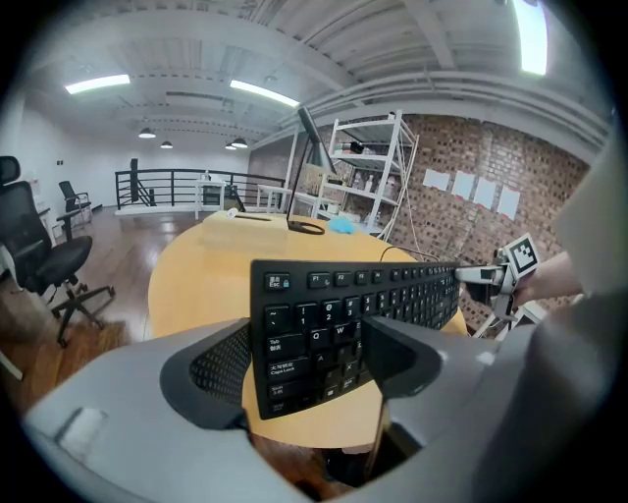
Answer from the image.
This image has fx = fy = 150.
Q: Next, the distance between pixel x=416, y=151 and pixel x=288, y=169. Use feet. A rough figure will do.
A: 10 ft.
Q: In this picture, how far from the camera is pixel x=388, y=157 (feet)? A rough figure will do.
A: 4 ft.
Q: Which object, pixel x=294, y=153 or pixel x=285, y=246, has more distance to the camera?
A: Pixel x=294, y=153.
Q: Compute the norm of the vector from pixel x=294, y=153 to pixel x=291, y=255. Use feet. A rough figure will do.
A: 13 ft.
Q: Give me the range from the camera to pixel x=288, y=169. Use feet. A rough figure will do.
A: 12 ft.
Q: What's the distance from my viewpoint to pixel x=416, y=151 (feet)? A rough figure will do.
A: 5 ft.
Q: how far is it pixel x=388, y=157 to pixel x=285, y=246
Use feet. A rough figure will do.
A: 5 ft.
